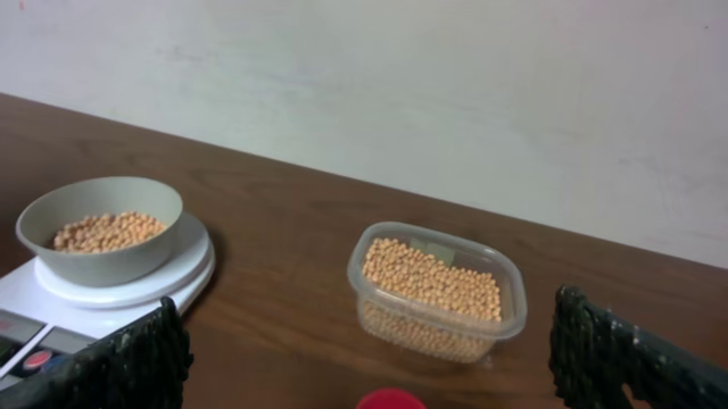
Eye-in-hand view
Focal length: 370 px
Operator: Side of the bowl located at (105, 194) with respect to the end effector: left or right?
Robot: left
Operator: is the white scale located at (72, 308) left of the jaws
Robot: Yes.
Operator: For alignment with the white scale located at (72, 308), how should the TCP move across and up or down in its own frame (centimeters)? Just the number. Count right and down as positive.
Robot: [-23.9, 13.4]
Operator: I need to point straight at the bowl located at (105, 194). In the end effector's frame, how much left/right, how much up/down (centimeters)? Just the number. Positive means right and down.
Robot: [-25.5, 7.2]
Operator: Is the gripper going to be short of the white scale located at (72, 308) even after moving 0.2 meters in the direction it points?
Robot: No.
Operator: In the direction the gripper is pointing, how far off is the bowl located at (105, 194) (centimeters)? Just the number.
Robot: 26.0
